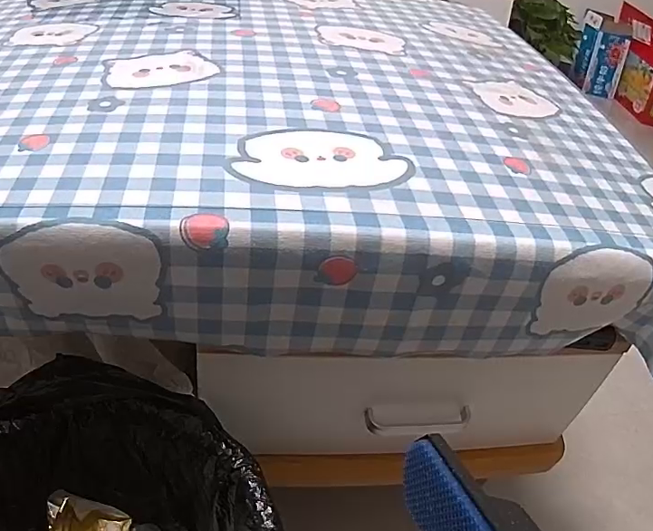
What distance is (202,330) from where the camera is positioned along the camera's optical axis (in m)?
0.35

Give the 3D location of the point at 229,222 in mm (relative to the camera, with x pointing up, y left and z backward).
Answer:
(24, 53, -306)

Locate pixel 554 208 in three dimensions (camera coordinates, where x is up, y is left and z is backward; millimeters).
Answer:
(40, -165, -376)

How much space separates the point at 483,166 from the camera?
1.318ft

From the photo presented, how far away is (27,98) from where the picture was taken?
39.8 centimetres

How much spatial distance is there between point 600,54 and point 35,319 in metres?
2.24

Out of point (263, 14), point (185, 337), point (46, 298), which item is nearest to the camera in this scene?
point (46, 298)

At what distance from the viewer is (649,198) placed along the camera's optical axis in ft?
1.39

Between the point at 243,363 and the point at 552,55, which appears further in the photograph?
the point at 552,55

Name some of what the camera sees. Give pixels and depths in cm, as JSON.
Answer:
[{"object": "blue checked cloth", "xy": [171, 131], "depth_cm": 37.6}, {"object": "black liner", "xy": [244, 504], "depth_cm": 39.1}]

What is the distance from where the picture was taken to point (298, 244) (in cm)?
31.2

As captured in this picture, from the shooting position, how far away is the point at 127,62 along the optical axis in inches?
18.35

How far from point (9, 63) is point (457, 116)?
1.378ft

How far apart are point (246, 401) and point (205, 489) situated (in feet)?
0.28

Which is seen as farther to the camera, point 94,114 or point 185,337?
point 94,114

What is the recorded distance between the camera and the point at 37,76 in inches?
16.96

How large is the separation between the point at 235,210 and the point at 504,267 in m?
0.17

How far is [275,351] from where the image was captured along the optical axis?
372mm
